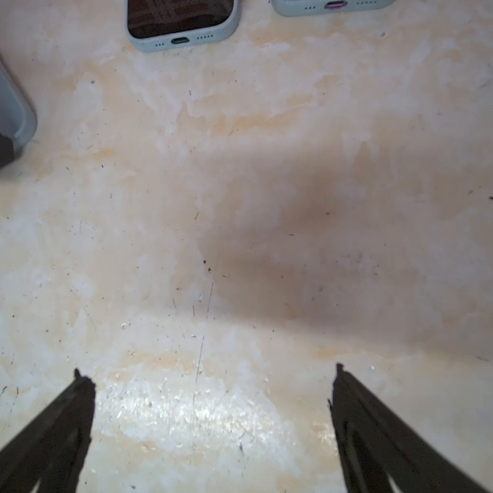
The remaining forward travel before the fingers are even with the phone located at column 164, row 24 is 5.8 inches.
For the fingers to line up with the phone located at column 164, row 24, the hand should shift 1.1 inches to the left.
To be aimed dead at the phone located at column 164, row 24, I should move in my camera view up.
